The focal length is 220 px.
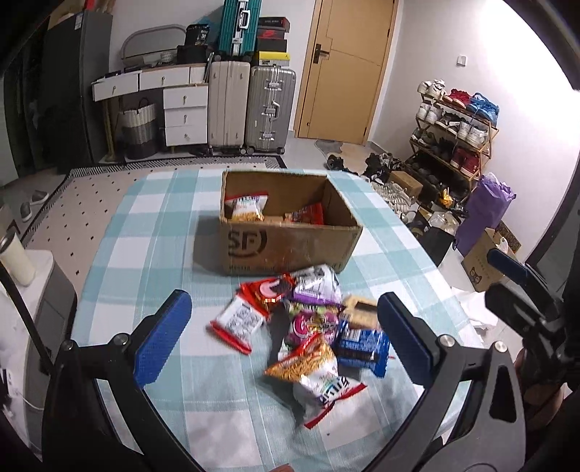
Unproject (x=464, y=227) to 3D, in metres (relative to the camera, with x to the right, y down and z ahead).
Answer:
(1.398, -0.060, 1.341)

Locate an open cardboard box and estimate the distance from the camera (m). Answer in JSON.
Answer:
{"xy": [290, 247], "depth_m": 0.338}

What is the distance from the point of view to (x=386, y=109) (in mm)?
2476

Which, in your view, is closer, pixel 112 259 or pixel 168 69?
pixel 112 259

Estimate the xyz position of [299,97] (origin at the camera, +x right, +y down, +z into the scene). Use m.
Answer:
(0.166, -1.531, 2.166)

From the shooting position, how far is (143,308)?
281 mm

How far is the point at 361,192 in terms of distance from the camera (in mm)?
646

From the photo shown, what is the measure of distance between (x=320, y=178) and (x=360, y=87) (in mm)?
2595

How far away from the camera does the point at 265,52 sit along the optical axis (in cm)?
141.0

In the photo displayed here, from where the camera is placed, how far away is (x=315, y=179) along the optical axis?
450 mm

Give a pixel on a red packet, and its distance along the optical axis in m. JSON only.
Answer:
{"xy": [306, 214], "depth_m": 0.411}

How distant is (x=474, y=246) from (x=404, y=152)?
1551 millimetres

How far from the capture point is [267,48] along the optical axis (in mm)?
1406

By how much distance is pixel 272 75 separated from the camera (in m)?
1.451

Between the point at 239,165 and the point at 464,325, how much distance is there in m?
1.693

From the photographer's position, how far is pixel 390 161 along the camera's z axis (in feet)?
6.935

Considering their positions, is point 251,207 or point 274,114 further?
point 274,114

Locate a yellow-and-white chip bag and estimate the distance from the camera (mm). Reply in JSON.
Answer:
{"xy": [247, 208], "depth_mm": 400}

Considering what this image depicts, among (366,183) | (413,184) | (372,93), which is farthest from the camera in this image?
(372,93)

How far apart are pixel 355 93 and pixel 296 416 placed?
2.964 m
